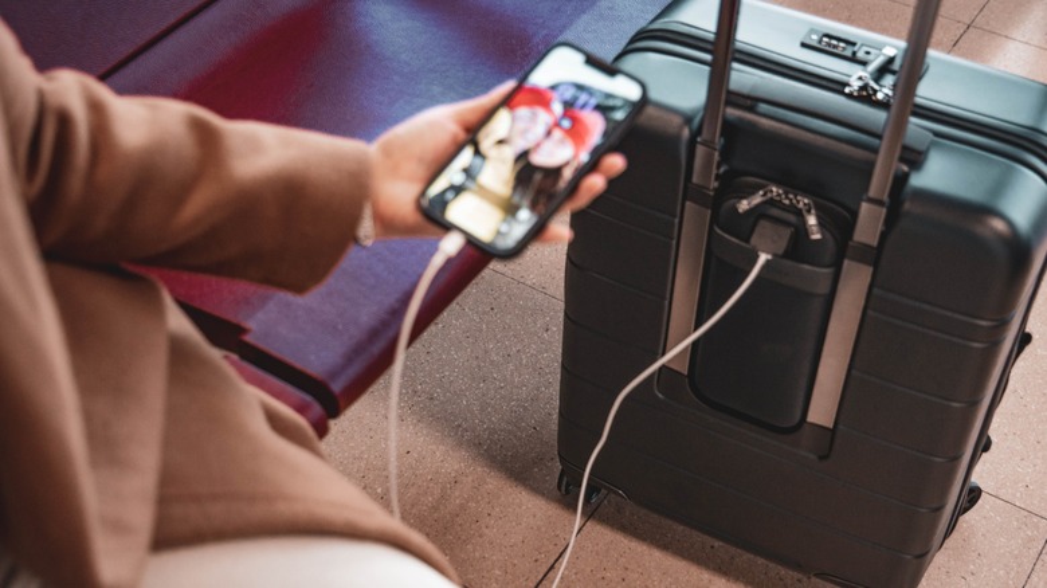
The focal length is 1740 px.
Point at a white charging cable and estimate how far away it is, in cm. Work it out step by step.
Position in the image: (399, 355)
Edges: (393, 516), (447, 234)
Size in the image = √((447 - 393)² + (516 - 234)²) = 287 px
Actual size ≈ 18.9 cm
Distance from the camera = focal length × actual size / size in the image = 1740 × 18.9 / 287 = 114.6 cm
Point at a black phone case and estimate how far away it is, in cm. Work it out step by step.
Position in the image: (569, 185)
Edges: (470, 242), (634, 75)
Size in the image = √((634 - 470)² + (242 - 75)²) = 234 px
Actual size ≈ 16.0 cm
Distance from the camera = focal length × actual size / size in the image = 1740 × 16.0 / 234 = 119.0 cm
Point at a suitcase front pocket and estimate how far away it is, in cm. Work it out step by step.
Position in the image: (771, 306)
Edges: (749, 419), (784, 191)
Size in the image = √((784 - 749)² + (419 - 191)²) = 231 px
Actual size ≈ 17.5 cm
Distance from the camera = focal length × actual size / size in the image = 1740 × 17.5 / 231 = 131.8 cm
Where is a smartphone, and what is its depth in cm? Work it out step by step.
Position in the image: (534, 149)
Edges: (457, 227), (615, 69)
Size in the image = √((615 - 457)² + (227 - 69)²) = 223 px
Actual size ≈ 15.3 cm
Distance from the camera = focal length × actual size / size in the image = 1740 × 15.3 / 223 = 119.4 cm
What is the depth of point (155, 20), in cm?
150.8
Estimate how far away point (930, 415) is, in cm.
131.2
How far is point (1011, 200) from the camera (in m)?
1.189
